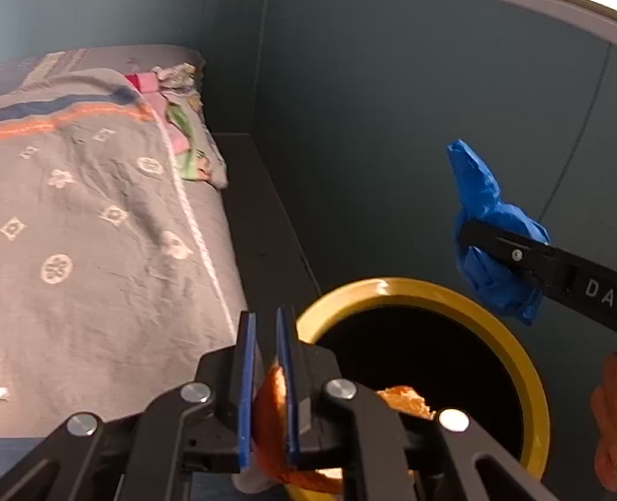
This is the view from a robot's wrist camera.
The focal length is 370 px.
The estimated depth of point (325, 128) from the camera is 0.960 meters.
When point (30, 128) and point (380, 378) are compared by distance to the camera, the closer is point (380, 378).
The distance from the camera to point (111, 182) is 0.484 meters.
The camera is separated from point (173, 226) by 0.445 meters.
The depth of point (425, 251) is 0.625 meters.
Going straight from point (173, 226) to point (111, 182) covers 0.145 meters.
